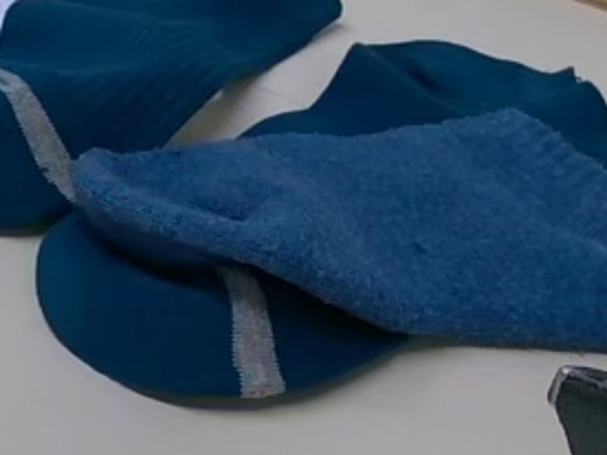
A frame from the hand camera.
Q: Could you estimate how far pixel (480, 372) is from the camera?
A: 19.4 cm
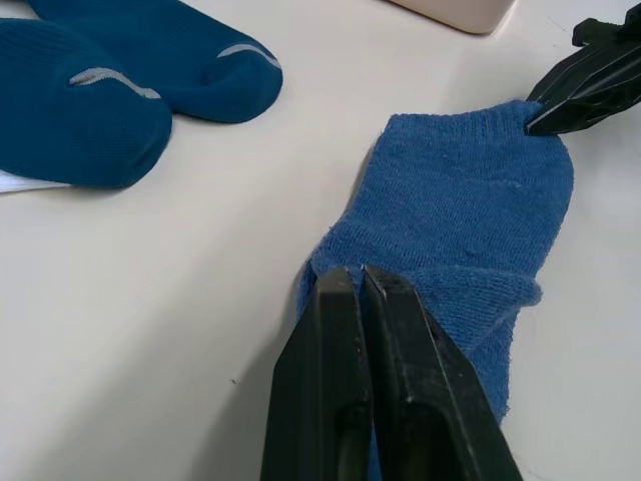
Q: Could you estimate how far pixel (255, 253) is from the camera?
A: 14.7 cm
